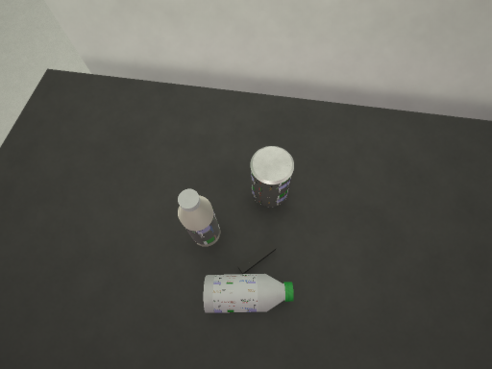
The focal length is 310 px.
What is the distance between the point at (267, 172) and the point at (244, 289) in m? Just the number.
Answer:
0.19
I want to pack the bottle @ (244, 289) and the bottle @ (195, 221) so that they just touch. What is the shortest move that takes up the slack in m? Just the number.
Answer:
0.06
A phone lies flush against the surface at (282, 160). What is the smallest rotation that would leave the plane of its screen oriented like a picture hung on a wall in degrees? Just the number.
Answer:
90
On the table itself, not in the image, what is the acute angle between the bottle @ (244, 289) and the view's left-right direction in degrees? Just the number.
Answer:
1
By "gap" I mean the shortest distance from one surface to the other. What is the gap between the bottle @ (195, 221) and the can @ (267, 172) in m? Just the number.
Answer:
0.09
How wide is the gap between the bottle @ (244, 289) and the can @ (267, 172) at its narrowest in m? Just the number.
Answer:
0.13
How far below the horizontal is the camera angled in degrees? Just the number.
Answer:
65
